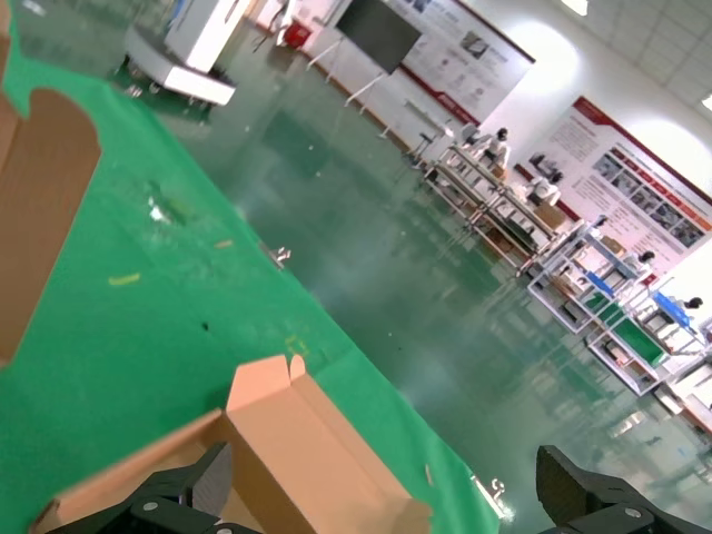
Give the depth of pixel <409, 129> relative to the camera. 6.196 meters
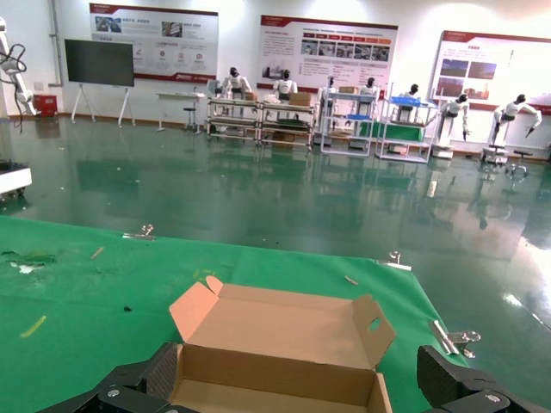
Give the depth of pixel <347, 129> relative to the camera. 5.545 meters
